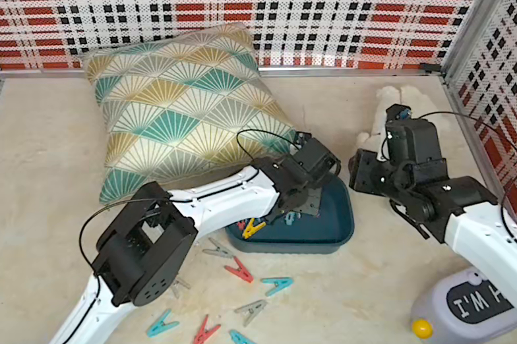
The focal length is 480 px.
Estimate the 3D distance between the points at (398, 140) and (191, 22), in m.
0.67
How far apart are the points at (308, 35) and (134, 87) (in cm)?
49.8
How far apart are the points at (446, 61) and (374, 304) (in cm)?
69.8
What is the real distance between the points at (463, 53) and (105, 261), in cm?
103.0
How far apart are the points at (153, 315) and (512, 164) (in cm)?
81.8
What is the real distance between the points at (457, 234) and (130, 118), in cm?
59.9
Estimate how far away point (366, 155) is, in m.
0.76
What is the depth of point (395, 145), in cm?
66.4
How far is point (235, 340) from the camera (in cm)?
82.5
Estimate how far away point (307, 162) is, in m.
0.77
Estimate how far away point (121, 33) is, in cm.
122.2
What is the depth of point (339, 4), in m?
1.15
